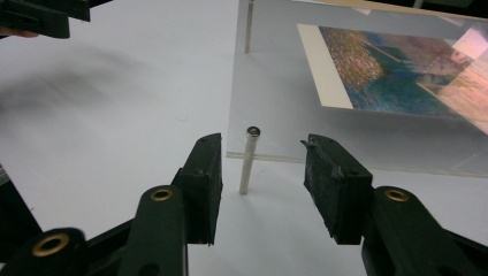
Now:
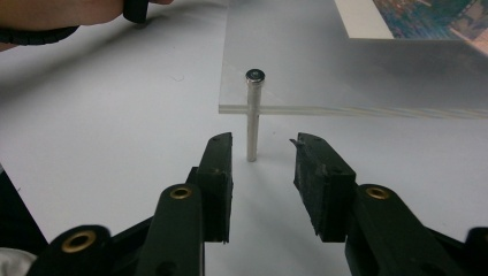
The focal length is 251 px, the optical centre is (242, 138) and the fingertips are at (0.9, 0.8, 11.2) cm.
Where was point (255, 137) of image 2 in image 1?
[247, 175]
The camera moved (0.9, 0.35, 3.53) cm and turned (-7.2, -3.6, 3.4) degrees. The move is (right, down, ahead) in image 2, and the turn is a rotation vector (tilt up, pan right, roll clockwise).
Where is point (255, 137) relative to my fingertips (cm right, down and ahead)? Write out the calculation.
In image 1: (247, 175)
Lens distortion: small, but the parallax is too slight for a reliable depth
Estimated depth ≈ 13.3 cm
Right of the camera = (x - centre x) × depth / focal length = (255 - 242) × 13.3 / 251 = 0.7 cm
Down from the camera = (y - centre y) × depth / focal length = (137 - 138) × 13.3 / 251 = -0.1 cm
From the fingertips = (right, down, depth) - fingertips = (0.7, -0.1, 13.3) - (0.9, 0.8, 11.2) = (-0.2, -0.9, 2.1) cm
Would closing now pinch that exact spot? no
